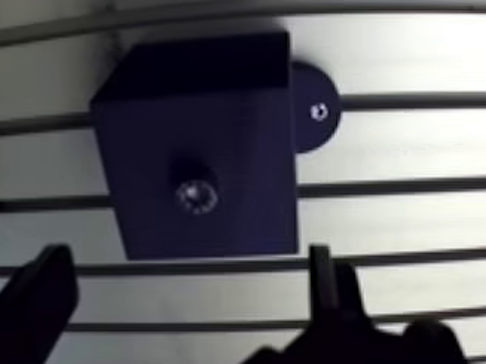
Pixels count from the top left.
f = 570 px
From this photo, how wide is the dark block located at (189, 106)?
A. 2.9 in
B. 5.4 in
A. 2.9 in

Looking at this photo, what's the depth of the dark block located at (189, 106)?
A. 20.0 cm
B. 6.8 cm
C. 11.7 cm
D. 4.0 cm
A. 20.0 cm

